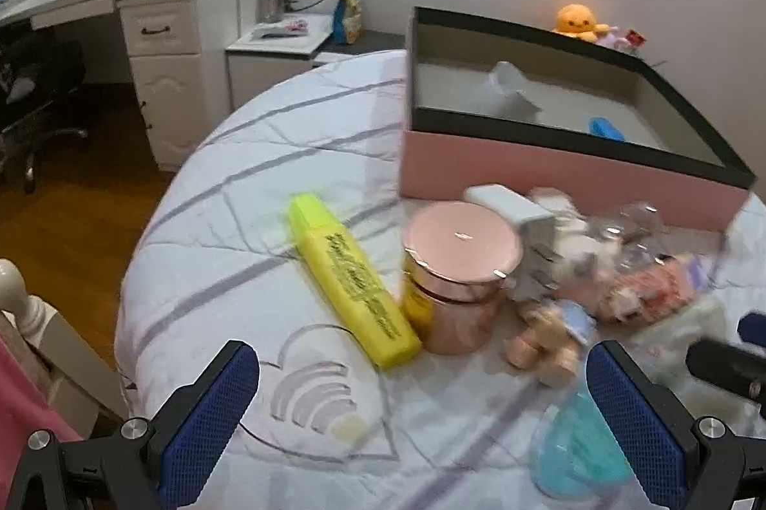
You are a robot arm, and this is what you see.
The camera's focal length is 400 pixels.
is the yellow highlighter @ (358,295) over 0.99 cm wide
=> yes
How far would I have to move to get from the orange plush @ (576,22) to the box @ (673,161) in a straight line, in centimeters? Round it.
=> 114 cm
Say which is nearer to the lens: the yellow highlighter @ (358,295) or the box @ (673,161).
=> the yellow highlighter
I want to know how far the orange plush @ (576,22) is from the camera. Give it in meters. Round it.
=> 1.10 m
